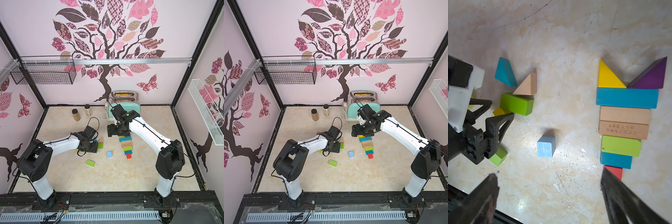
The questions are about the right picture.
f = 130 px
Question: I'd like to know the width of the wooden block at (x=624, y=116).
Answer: 2.4 centimetres.

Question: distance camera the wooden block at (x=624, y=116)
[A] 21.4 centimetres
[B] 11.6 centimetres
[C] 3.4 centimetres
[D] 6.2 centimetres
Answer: A

